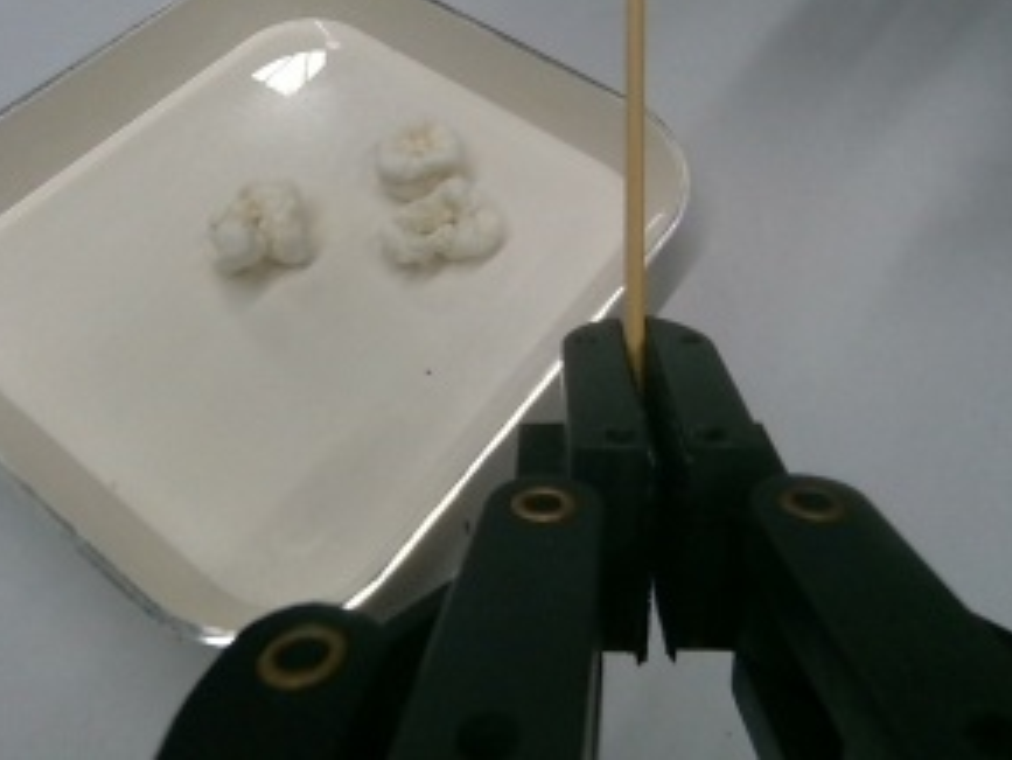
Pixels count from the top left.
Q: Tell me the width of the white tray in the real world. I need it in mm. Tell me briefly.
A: Maybe 151 millimeters.
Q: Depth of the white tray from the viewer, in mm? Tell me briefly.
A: I'd estimate 164 millimeters.
